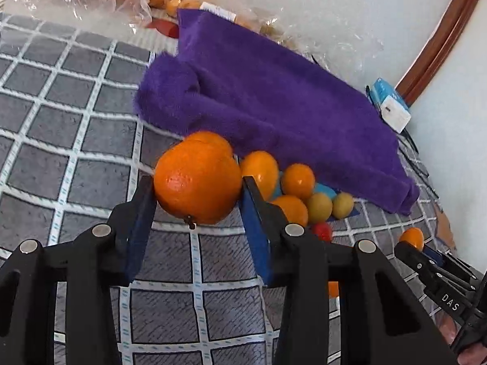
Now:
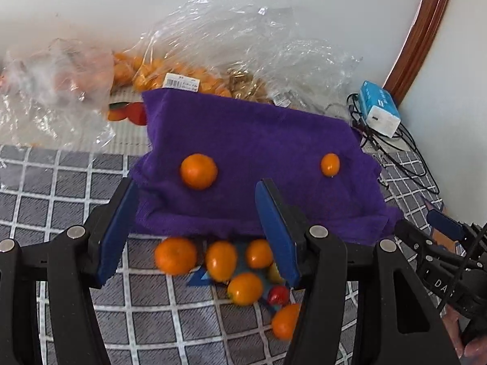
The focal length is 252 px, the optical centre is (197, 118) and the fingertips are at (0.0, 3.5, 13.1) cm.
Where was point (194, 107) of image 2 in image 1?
[228, 34]
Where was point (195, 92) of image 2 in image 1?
[231, 22]
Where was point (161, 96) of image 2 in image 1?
[197, 16]
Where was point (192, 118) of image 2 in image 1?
[225, 44]
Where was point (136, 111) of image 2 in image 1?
[166, 27]
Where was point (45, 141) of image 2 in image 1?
[64, 20]
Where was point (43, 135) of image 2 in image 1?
[63, 16]
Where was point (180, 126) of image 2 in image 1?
[213, 46]
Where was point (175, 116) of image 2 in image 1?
[211, 33]
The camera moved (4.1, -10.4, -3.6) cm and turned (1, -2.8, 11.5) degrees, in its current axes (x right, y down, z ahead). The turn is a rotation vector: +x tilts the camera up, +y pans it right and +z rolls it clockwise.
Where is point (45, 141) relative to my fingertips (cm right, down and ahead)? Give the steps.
Match in image 1: (64, 20)
Lens distortion: too large to triangulate
Depth: about 27.6 cm
Right of the camera: about -19.2 cm
Down from the camera: about 2.9 cm
Offset = (right, down, depth) - fingertips = (-19.2, 2.9, 27.6) - (0.0, 3.5, 13.1) = (-19.2, -0.6, 14.5) cm
Would the fingertips close on that exact spot? no
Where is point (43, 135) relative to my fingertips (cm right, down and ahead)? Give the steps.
Match in image 1: (63, 16)
Lens distortion: too large to triangulate
Depth: about 27.7 cm
Right of the camera: about -19.7 cm
Down from the camera: about 2.1 cm
Offset = (right, down, depth) - fingertips = (-19.7, 2.1, 27.7) - (0.0, 3.5, 13.1) = (-19.7, -1.4, 14.6) cm
Would the fingertips close on that exact spot? no
